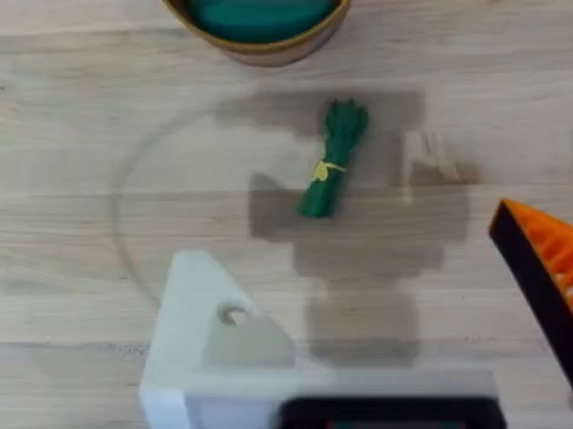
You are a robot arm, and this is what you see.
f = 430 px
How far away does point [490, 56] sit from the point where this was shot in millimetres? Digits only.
377
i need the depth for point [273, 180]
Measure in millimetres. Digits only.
391
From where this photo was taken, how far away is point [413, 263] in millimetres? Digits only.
384
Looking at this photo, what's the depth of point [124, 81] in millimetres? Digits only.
400
